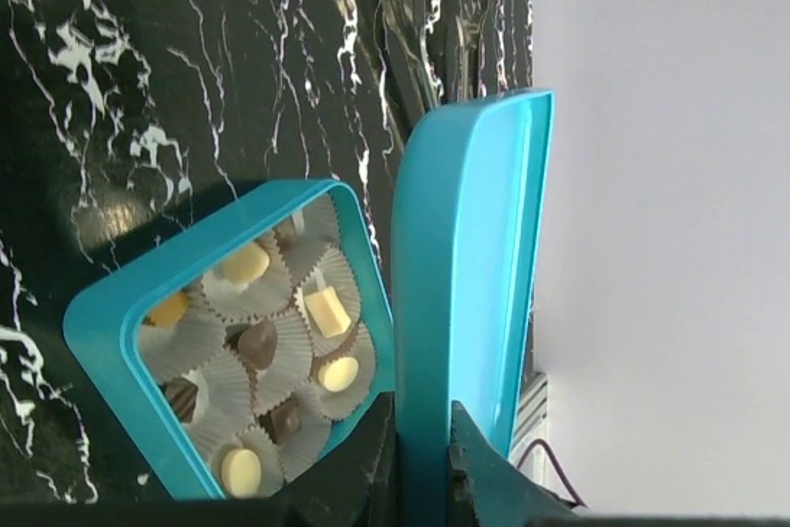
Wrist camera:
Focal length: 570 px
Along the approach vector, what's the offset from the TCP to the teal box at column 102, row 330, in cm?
Something like 8.9 cm.
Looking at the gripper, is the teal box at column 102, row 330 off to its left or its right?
I'd say left.
